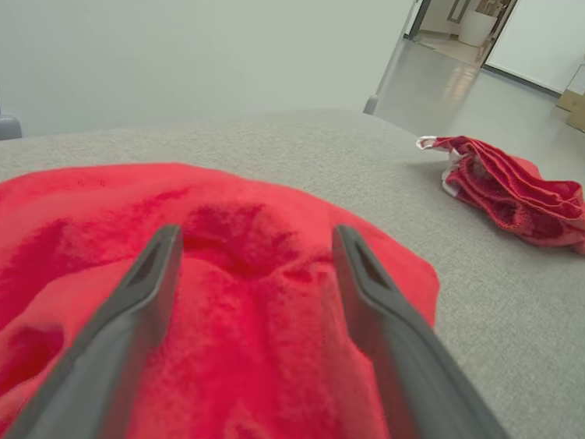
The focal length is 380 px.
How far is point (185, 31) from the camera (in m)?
0.650
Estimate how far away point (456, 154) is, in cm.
35.5
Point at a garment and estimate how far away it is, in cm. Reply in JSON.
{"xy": [535, 207], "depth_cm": 30.0}
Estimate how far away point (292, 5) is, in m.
0.760
